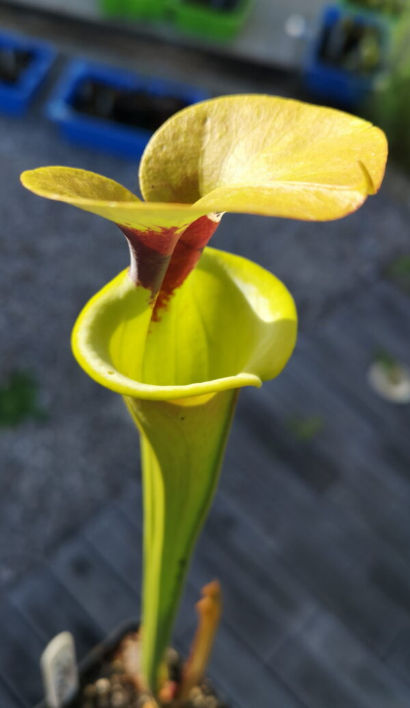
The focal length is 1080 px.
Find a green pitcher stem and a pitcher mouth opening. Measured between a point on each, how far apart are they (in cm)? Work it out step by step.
Green pitcher stem: pixel (175, 502), depth ≈ 54.1 cm
Pitcher mouth opening: pixel (189, 332), depth ≈ 52.0 cm
Difference in the image plane ≈ 8.5 cm
Depth difference = 54.1 - 52.0 = 2.1 cm
Total distance = sqrt(difference in the image plane^2 + depth difference^2) = sqrt(8.5^2 + 2.1^2) = 8.8 cm
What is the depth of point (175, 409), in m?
0.49
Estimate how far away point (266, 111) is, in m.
0.45
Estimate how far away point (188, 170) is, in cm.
46.3
